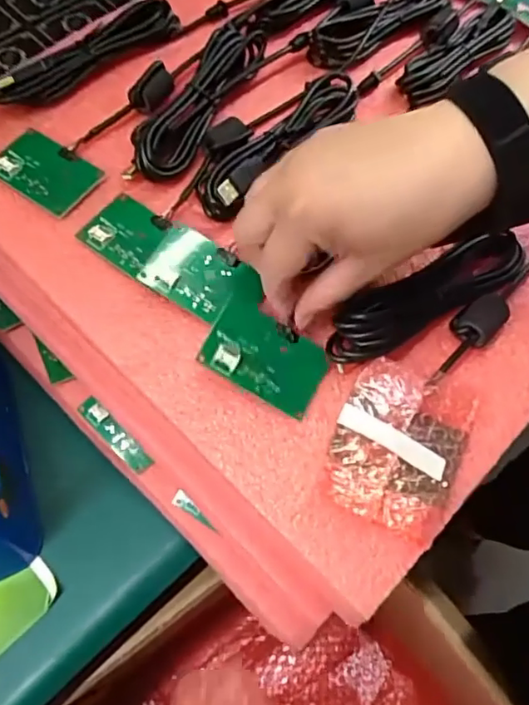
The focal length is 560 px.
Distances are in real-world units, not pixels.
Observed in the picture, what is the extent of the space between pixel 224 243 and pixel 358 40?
0.213 metres

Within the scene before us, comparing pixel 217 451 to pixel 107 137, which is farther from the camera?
pixel 107 137

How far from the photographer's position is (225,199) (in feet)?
1.154

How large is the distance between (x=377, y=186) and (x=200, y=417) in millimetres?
158

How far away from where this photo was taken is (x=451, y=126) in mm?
260

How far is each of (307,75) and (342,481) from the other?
32.0 cm

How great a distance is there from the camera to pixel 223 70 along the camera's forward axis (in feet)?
1.341

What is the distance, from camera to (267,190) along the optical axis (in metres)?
0.281

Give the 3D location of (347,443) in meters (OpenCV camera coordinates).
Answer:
(0.045, 0.050, 0.307)

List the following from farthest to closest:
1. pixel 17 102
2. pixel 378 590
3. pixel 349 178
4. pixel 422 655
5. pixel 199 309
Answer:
pixel 422 655
pixel 17 102
pixel 199 309
pixel 378 590
pixel 349 178

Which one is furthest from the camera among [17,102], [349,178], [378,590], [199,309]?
[17,102]

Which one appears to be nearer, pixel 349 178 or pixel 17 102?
pixel 349 178

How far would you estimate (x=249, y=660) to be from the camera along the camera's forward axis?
621 millimetres

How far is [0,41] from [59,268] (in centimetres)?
44.7

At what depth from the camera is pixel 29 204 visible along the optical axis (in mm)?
370

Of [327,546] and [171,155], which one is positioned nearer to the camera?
[327,546]

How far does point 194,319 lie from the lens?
343mm

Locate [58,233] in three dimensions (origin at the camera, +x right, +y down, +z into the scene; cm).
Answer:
(-13.4, -7.8, 36.5)

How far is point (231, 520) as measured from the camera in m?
0.367

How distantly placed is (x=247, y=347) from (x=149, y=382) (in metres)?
0.061

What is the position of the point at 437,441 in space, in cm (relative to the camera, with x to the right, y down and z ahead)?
(9.6, 4.9, 31.2)

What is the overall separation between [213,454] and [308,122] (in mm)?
236

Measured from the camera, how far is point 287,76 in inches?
17.11
